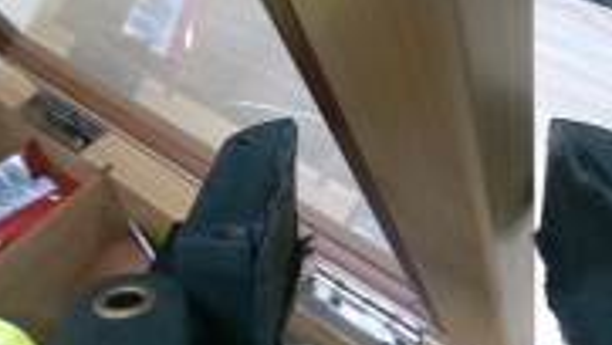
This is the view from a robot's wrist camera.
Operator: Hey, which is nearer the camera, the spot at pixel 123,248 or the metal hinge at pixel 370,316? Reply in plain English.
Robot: Going with the metal hinge at pixel 370,316.
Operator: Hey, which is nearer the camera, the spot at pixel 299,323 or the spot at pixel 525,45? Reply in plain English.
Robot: Going with the spot at pixel 525,45.
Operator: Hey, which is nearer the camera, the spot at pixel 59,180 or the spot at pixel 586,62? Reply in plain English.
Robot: Going with the spot at pixel 59,180.
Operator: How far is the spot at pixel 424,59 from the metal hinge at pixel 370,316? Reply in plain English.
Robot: Straight line: 0.150 meters.
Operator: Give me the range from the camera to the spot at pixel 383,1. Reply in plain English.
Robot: About 0.066 meters.
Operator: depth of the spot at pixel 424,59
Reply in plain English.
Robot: Estimated at 0.070 meters.
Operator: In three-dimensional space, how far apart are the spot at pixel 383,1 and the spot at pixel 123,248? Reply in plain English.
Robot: That's roughly 0.206 meters.
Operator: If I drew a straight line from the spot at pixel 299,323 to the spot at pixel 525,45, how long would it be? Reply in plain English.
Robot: I'd say 0.158 meters.
